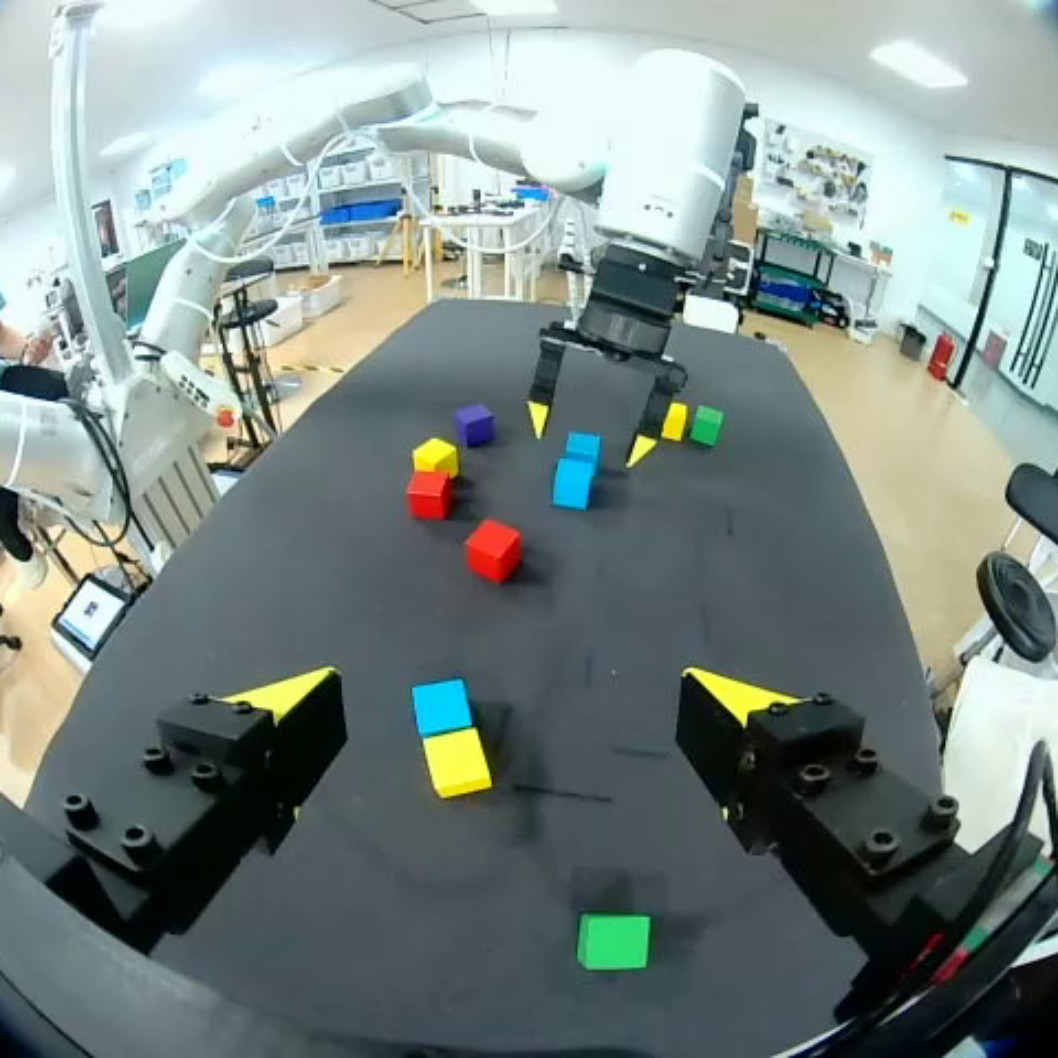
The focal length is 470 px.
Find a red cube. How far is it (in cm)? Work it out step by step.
Location: (497, 545)
Edge pixels: (481, 575), (505, 525)
Span in the image = √((505 − 481)² + (575 − 525)²) = 55 px
Physical span ≈ 4.1 cm
Distance = focal length × physical span / span in the image = 470 × 4.1 / 55 = 35.0 cm
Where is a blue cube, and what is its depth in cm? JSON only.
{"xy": [441, 704], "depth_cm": 24.4}
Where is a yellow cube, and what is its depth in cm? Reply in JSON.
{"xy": [457, 761], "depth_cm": 22.0}
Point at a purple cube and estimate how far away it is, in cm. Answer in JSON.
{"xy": [472, 419], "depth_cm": 46.0}
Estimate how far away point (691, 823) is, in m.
0.215
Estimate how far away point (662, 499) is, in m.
0.424
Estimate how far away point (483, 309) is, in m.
0.793
